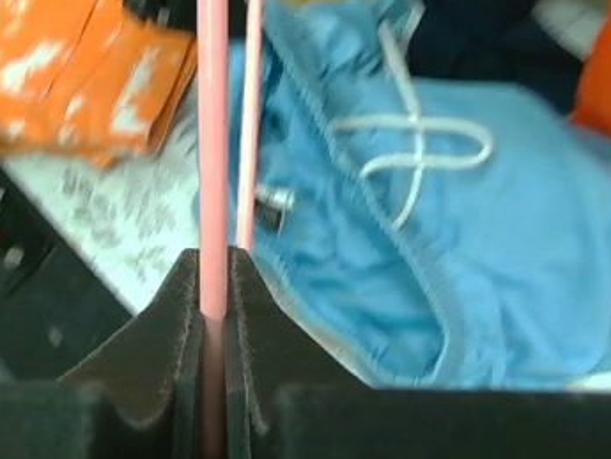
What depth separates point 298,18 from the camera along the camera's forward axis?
1.809ft

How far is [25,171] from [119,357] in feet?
2.108

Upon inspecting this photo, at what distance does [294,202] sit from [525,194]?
0.161 metres

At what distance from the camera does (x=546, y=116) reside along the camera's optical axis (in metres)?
0.478

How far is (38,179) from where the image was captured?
661 mm

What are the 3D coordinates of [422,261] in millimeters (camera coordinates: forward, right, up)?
(474, 76, -20)

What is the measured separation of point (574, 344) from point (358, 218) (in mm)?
155

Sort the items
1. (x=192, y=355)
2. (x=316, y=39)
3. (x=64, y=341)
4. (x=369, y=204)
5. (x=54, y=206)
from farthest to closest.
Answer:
(x=54, y=206) > (x=64, y=341) > (x=316, y=39) > (x=369, y=204) > (x=192, y=355)

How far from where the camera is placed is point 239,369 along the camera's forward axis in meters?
0.084

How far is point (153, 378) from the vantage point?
0.079 meters

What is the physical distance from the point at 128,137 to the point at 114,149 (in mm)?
23

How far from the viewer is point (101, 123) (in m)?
0.596

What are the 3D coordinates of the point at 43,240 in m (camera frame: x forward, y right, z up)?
(0.636, -0.247, -0.011)

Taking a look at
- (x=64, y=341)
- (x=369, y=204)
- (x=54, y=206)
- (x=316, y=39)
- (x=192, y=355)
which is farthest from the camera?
(x=54, y=206)

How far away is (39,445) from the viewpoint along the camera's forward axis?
1.26 inches

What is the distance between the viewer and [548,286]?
447 mm

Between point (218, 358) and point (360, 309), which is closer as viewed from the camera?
point (218, 358)

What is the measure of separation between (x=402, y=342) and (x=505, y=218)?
105 millimetres

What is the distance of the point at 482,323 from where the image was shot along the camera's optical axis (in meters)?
0.456

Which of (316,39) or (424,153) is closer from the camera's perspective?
(424,153)

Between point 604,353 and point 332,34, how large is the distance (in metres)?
0.294

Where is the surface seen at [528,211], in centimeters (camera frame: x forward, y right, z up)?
(46.3, 14.1, 1.2)

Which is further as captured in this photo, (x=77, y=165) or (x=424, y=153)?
(x=77, y=165)
